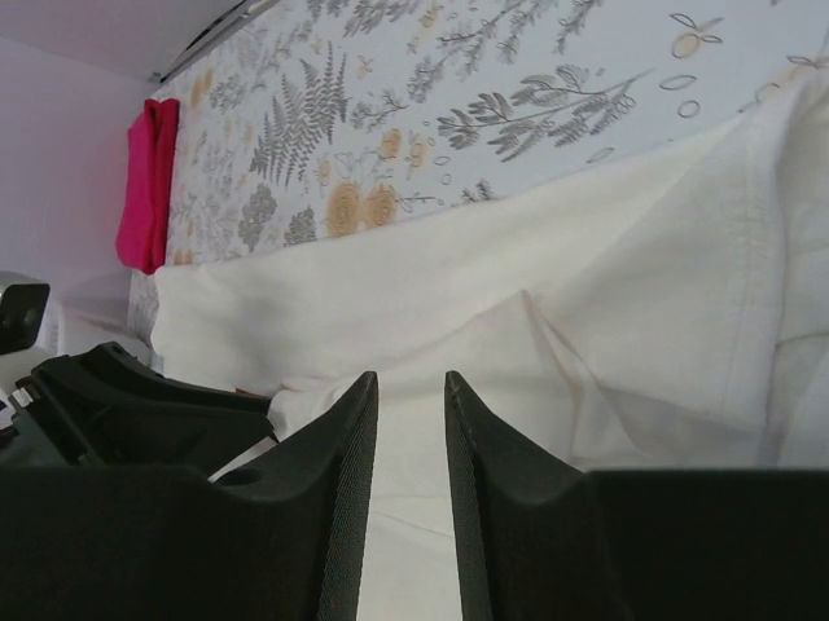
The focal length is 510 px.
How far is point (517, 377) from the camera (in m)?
0.200
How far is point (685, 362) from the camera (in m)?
0.164
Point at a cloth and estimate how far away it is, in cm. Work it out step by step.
Location: (143, 232)
Edge pixels: (138, 268), (155, 101)
Apparent size = sqrt((155 - 138)^2 + (268 - 101)^2) = 168 px
True size ≈ 21.0 cm
Depth = focal length * true size / apparent size = 510 * 21.0 / 168 = 63.8 cm
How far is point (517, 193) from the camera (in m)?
0.223
